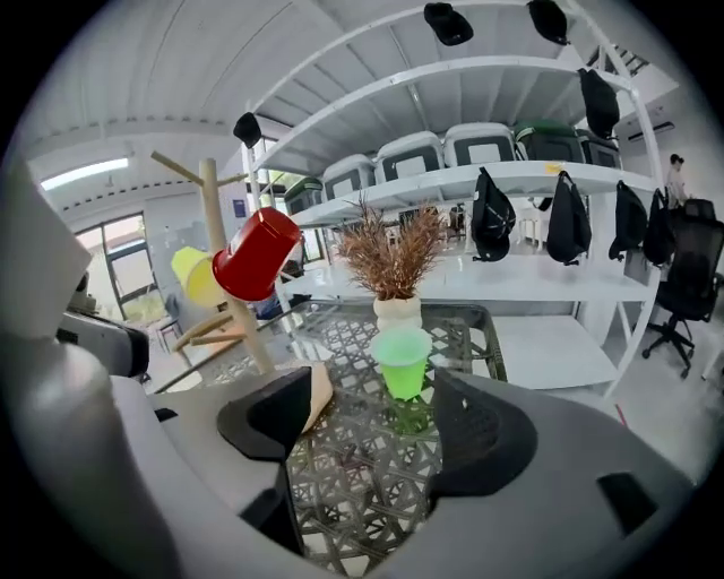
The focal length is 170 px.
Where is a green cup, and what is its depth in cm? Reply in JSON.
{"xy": [401, 348], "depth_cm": 18.4}
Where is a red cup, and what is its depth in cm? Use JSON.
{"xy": [247, 268], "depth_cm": 13.2}
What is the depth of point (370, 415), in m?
0.191
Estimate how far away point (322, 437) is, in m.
0.167
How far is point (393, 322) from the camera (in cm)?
32.3
